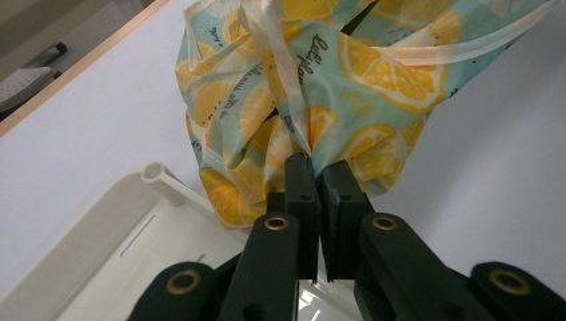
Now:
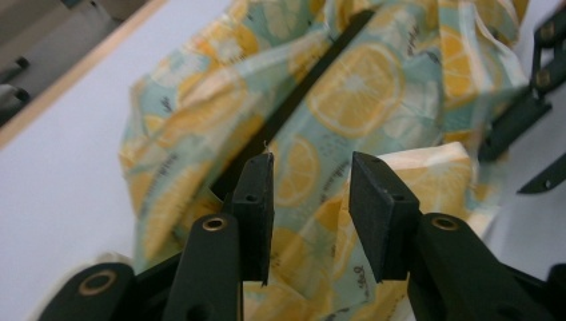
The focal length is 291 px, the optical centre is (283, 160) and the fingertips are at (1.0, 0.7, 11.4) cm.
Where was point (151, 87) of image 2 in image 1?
[201, 14]
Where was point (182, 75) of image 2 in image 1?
[230, 6]
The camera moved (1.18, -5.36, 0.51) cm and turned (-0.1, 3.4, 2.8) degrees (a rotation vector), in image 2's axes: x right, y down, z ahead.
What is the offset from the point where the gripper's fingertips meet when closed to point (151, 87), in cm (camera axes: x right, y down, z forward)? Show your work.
Match in image 1: (201, 14)
Lens distortion: small
Without the rotation = (201, 14) rotated by (0.1, -3.4, -2.8) degrees = (175, 15)
Shift in y = 15 - 87 = -72 px
Pixels from centre = 15 - 160 = -145 px
Depth = (focal length · move down - pixels from centre · move ahead) / shift = (291 · (-5.36) - (-145) · 0.51) / (-72) = (-1559.76 - (-73.95)) / (-72) = -1485.81 / (-72) = 20.6 cm
Right of the camera = (x - centre x) · depth / focal length = (151 - 283) · 20.6 / 291 = -9.3 cm
Down from the camera = (y - centre y) · depth / focal length = (87 - 160) · 20.6 / 291 = -5.2 cm
Offset = (right, down, depth) - fingertips = (-9.3, -5.2, 20.6) - (1.0, 0.7, 11.4) = (-10.3, -5.9, 9.2) cm
Between the fingers? no
